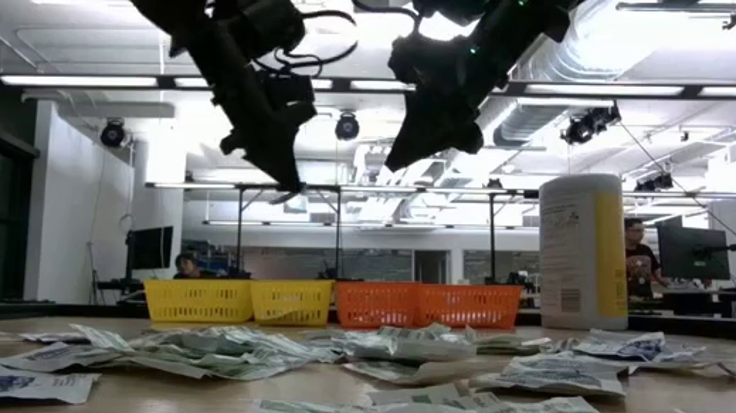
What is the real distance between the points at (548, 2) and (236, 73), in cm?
31.7
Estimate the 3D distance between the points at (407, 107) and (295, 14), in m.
0.188
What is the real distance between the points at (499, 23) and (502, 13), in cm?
1.0
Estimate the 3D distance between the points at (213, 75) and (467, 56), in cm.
26.8
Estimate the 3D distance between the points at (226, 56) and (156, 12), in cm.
9.3
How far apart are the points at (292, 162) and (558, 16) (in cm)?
30.9
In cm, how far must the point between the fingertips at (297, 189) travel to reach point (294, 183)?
1.2
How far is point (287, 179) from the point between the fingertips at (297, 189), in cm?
2.4
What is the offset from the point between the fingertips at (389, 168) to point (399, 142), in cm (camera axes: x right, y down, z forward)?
0.8, -2.4, -1.4
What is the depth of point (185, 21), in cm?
51.4
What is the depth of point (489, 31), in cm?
44.2
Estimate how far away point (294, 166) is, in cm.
57.1
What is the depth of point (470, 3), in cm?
45.8
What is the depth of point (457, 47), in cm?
46.0
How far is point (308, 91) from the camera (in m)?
0.558
